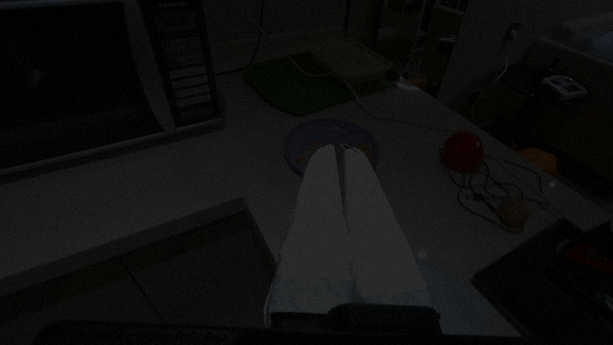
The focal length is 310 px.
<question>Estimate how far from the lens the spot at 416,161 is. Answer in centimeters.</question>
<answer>Somewhere near 67 centimeters.</answer>
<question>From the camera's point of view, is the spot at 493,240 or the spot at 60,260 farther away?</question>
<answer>The spot at 493,240, I'd say.</answer>
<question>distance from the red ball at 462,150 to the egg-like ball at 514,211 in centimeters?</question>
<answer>About 15 centimeters apart.</answer>
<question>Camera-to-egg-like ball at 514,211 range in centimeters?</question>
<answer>I'd say 54 centimeters.</answer>
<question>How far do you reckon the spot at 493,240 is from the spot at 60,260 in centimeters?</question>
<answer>Looks like 73 centimeters.</answer>
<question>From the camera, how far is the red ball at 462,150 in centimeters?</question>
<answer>That's 62 centimeters.</answer>
